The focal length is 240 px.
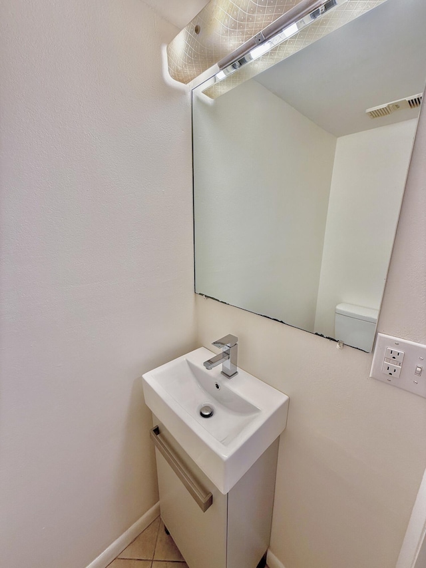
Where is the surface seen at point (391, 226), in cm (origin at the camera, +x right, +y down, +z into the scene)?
(51, -16, 68)

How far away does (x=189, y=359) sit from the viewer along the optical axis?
1.16 metres

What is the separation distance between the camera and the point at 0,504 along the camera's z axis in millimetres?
792

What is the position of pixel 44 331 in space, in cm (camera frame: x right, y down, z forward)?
(-57, 16, 80)

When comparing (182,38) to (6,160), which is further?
(182,38)

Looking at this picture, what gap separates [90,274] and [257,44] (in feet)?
3.21

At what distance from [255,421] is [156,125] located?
1.17 metres

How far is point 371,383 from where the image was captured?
686 mm

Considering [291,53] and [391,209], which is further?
[291,53]

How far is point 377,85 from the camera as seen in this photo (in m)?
0.82

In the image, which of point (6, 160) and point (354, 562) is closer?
point (6, 160)

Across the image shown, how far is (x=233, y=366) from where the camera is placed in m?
1.05

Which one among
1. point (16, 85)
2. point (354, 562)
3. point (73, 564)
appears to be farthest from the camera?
point (73, 564)

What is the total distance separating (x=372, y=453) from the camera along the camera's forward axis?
0.72 metres

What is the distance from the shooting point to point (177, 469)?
90 cm

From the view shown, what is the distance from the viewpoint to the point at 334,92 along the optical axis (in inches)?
37.6

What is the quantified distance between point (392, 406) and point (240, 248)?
2.83 ft

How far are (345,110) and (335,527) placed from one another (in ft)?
5.14

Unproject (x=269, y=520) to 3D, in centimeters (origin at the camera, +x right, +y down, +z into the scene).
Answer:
(25, 106, 106)

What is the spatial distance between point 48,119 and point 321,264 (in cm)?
113

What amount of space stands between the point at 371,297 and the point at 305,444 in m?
0.59

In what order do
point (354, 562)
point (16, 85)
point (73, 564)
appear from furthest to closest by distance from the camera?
point (73, 564), point (354, 562), point (16, 85)

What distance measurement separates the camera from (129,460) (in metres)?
1.13
